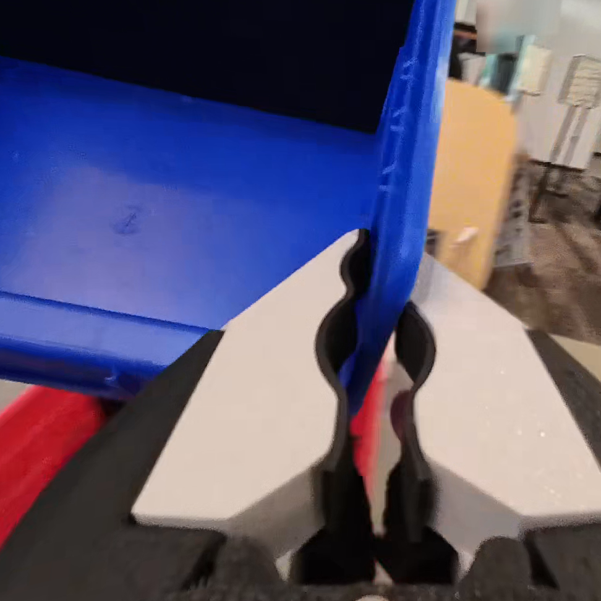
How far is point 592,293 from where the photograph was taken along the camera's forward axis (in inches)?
102.72

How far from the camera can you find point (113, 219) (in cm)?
22.0

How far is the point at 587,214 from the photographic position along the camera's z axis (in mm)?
4281

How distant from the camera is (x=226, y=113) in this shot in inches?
9.57

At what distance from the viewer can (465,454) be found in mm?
69

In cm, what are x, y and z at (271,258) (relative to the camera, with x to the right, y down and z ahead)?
(-1.0, -1.8, 21.1)

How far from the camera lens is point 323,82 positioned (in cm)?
22.0

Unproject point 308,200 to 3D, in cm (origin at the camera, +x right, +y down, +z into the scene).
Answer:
(0.6, -4.5, 22.3)

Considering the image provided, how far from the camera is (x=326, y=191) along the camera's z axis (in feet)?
0.738

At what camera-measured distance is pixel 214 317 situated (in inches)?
7.92

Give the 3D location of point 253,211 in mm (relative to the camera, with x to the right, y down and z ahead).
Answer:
(-18, -39, 221)

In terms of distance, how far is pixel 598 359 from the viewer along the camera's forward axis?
25.49 inches
